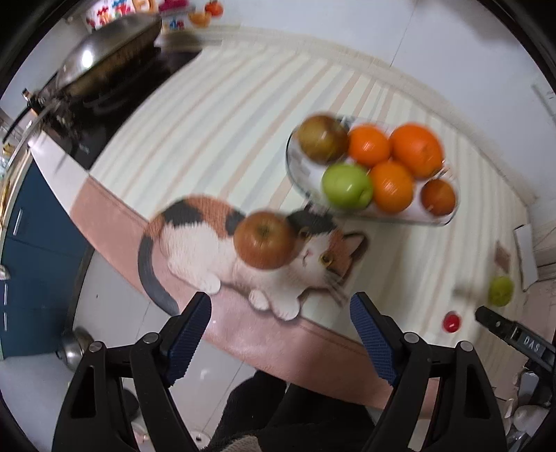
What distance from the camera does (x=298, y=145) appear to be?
10.30 inches

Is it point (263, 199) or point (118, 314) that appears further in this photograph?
point (118, 314)

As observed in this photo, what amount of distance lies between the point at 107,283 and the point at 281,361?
1.322 meters

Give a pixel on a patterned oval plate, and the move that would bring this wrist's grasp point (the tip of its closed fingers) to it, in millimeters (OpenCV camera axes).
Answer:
(295, 174), offset (20, -108, 116)

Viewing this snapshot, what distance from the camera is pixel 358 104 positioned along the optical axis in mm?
313

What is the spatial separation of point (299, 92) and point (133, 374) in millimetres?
415

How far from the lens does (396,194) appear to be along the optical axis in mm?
211

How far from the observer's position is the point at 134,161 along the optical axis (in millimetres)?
285

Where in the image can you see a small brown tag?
(502, 256)

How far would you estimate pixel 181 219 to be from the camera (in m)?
0.260

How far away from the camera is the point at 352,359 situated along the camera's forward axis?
0.217 meters

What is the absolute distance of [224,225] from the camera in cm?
25.7

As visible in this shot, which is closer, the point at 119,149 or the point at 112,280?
the point at 119,149

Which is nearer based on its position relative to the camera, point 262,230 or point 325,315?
point 262,230

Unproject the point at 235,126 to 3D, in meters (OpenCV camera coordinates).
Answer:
(-0.068, -0.171, 0.296)

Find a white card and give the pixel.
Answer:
(526, 254)

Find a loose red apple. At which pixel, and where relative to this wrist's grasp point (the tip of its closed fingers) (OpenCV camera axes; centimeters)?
(266, 240), offset (-1.1, -3.1, 6.1)

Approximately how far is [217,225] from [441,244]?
0.321 meters

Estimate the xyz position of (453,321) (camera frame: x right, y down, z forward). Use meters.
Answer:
(0.245, 0.120, 0.206)

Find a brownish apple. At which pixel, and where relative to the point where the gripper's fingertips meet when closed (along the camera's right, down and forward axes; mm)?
[321,139], offset (48, -143, 88)

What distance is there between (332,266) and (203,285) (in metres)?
0.156

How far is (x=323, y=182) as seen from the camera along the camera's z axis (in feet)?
0.737

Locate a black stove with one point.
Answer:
(104, 101)
